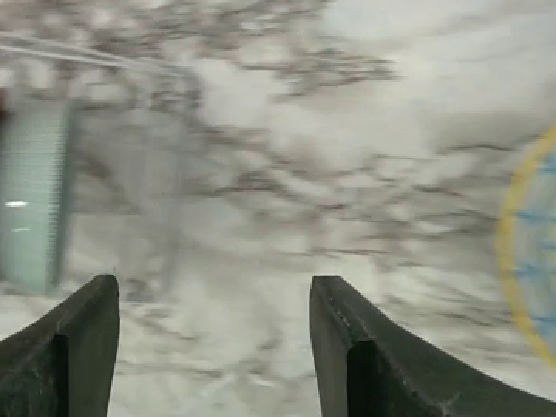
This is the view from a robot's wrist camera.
Please tell me the depth of the spot at x=53, y=277 as seen from the camera. (in cm)
Answer: 31
Can you measure the spot at x=507, y=128 to the spot at x=5, y=193 (cm)?
Answer: 25
The spot at x=440, y=178 is how far from the camera (cm)?
Answer: 33
Distance from camera to the spot at x=507, y=128: does it exceed 80 cm? (yes/no)
Answer: no
Which one is more in the foreground, the spot at x=405, y=25 or the spot at x=247, y=292?
Answer: spot at x=405, y=25
Can you estimate how far the spot at x=247, y=292 is from the spot at x=232, y=40 (cm)?
Answer: 16
how far away is the spot at x=5, y=193 from the camera in this shot
(in cm)
Answer: 28
What depth would a depth sensor at the camera report for the spot at x=232, y=40 (cm)?
Answer: 36
